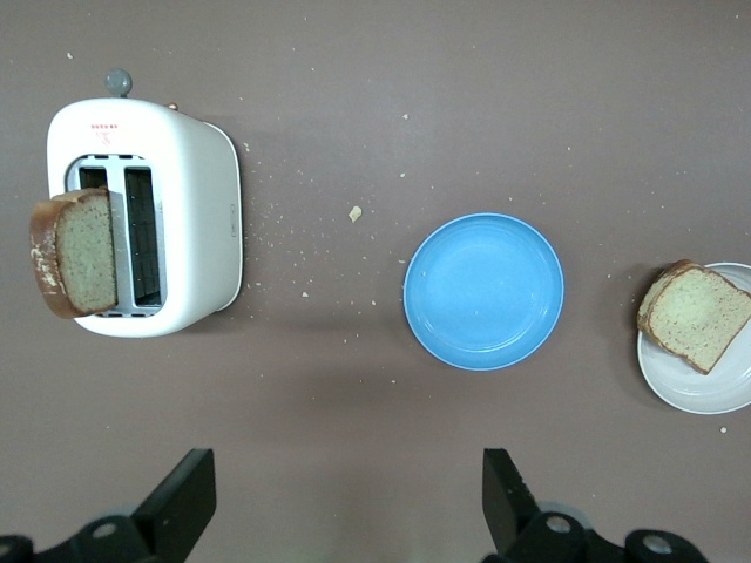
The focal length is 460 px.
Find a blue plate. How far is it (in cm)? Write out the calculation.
Location: (484, 284)
Opposite edges: (404, 292), (563, 292)
Size in pixels = 563 − 404 = 159 px
True size ≈ 19.8 cm
Depth = focal length × true size / size in pixels = 460 × 19.8 / 159 = 57.3 cm
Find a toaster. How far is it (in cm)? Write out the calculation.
Location: (168, 169)
Opposite edges: (138, 100), (156, 336)
Size in pixels = √((156 − 138)² + (336 − 100)²) = 237 px
True size ≈ 21.5 cm
Depth = focal length × true size / size in pixels = 460 × 21.5 / 237 = 41.7 cm
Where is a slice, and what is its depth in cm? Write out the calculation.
Location: (72, 225)
Opposite edges: (67, 193), (77, 316)
Size in pixels = √((77 − 67)² + (316 − 193)²) = 123 px
True size ≈ 10.1 cm
Depth = focal length × true size / size in pixels = 460 × 10.1 / 123 = 37.8 cm
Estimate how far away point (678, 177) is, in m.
0.560
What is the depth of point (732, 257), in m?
0.577
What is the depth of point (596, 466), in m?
0.622
